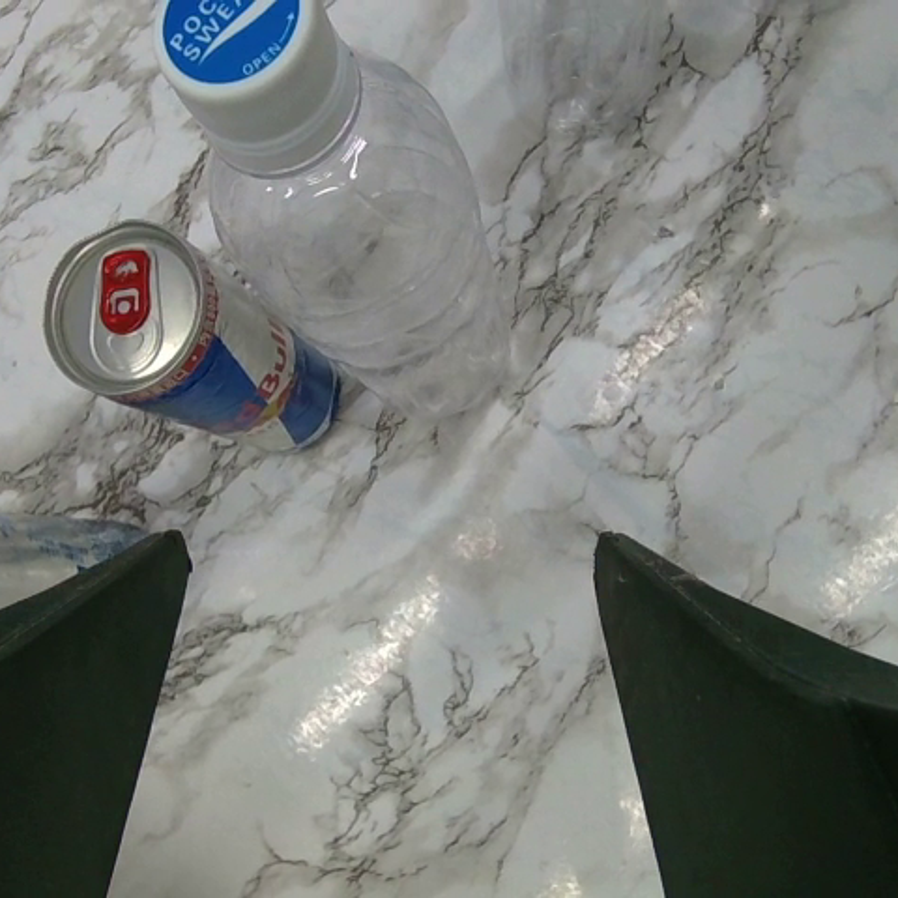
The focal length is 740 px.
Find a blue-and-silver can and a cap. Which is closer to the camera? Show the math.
Blue-and-silver can: pixel (148, 328), depth ≈ 20.7 cm
Cap: pixel (260, 70), depth ≈ 11.9 cm
Compare the depths: 11.9 < 20.7
Closer to the camera: cap
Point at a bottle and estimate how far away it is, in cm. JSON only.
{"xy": [345, 204], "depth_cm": 15.3}
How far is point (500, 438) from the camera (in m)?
0.32
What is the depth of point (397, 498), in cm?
32.2
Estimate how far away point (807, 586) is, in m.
0.29
